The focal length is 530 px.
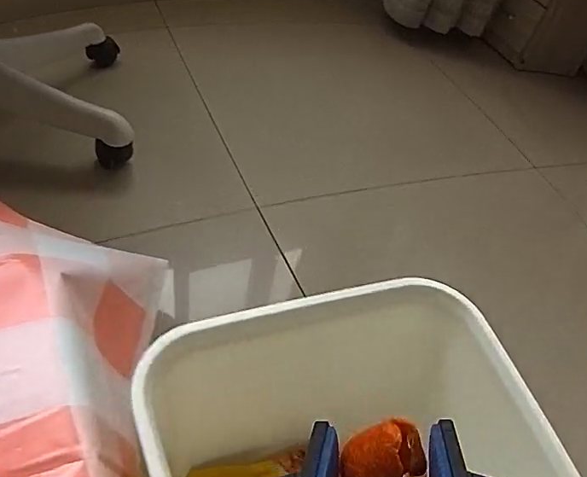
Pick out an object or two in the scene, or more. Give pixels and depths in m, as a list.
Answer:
- white trash bin (310, 318): 0.317 m

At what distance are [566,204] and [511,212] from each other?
0.162 m

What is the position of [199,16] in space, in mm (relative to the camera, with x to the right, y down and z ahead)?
(-233, -517, 1142)

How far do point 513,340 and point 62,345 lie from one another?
596mm

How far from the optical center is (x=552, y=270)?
78.8cm

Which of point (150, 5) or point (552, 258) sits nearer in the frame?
point (552, 258)

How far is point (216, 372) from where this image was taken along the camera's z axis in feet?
1.003

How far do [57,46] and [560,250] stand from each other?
0.951 m

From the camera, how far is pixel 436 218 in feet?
2.664

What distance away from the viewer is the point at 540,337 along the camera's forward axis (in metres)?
0.684

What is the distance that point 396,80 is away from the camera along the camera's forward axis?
1.099 metres

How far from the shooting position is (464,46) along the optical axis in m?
1.336

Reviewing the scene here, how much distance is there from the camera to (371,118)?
975mm

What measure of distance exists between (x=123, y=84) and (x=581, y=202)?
0.913 meters

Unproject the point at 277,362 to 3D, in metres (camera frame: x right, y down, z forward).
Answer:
(-0.011, 0.077, 0.325)

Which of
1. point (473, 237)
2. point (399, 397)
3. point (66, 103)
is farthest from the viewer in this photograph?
point (473, 237)

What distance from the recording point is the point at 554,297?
2.447 feet

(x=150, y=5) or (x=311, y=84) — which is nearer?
(x=311, y=84)
